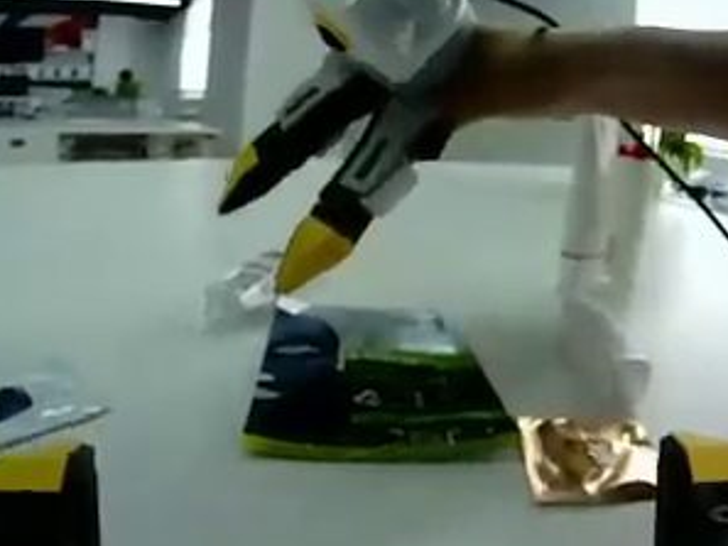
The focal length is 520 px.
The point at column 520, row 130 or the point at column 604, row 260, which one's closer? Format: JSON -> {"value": "point at column 604, row 260"}
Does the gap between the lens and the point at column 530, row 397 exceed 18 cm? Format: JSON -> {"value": true}
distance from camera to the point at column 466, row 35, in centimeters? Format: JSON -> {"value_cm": 25.7}
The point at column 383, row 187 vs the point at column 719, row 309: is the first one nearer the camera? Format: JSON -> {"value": true}
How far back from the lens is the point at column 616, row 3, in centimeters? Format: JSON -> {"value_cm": 215.8}
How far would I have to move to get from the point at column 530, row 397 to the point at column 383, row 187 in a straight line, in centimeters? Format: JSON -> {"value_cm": 13.6}
